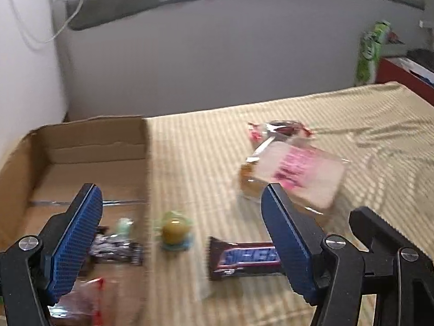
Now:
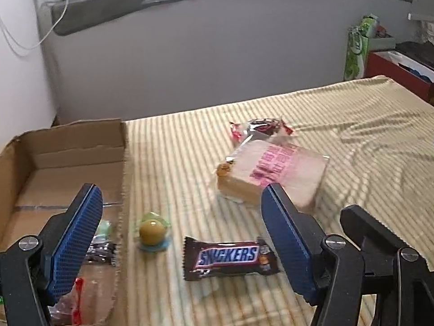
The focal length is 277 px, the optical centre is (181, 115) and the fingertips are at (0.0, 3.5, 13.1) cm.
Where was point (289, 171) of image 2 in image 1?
[309, 172]
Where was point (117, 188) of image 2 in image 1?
[138, 186]
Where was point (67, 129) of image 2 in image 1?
[84, 124]
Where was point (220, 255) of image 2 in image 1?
[244, 255]
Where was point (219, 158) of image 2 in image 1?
[239, 158]
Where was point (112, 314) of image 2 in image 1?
[140, 315]
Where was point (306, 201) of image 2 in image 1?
[326, 203]
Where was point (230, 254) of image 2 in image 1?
[253, 255]
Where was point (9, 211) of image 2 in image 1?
[24, 206]
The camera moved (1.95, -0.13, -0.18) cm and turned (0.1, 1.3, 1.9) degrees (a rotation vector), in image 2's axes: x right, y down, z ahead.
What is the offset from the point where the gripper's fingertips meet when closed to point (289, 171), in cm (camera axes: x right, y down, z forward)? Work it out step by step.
Same point in image 1: (309, 172)
Lens distortion: too large to triangulate
Depth ≈ 26.8 cm
Right of the camera ≈ 11.2 cm
Down from the camera ≈ 5.8 cm
Offset = (right, down, depth) − fingertips = (11.2, 5.8, 26.8) − (0.0, 3.5, 13.1) = (11.2, 2.3, 13.7) cm
Between the fingers? no
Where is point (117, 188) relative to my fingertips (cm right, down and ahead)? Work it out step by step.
Same point in image 1: (138, 186)
Lens distortion: small
Without the rotation = (138, 186) rotated by (-0.1, -1.3, -1.9) degrees = (134, 188)
Shift in x = 134 − 117 = 17 px
Pixels from centre = 134 − 181 = -47 px
Depth = (focal length × move right − pixels from centre × move ahead) / shift = (277 × 1.95 − (-47) × (-0.18)) / 17 = (540.15 − 8.46) / 17 = 531.69 / 17 = 31.3 cm
Right of the camera ≈ -7.5 cm
Down from the camera ≈ 8.7 cm
Offset = (right, down, depth) − fingertips = (-7.5, 8.7, 31.3) − (0.0, 3.5, 13.1) = (-7.5, 5.2, 18.2) cm
Between the fingers? no
